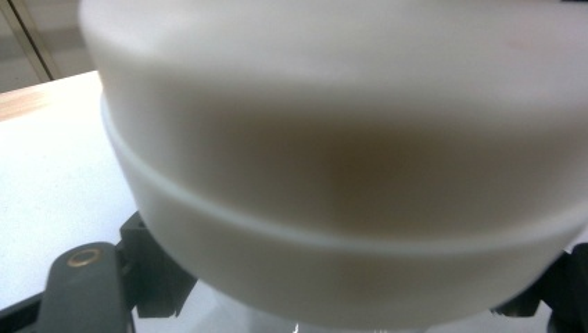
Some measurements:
Give me the range from the camera to the spot at (27, 77). Use metres. Round it.

1.06 m

From the camera, how far is the spot at (31, 138) in metres? Round it.

0.20 m

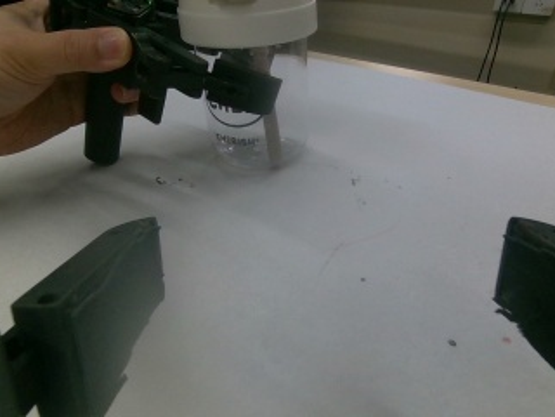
Give me the range from the camera to the spot at (6, 186). Use metres. Round it.

0.26 m

From the camera, how far is the spot at (319, 56) in metres? Round it.

0.57 m

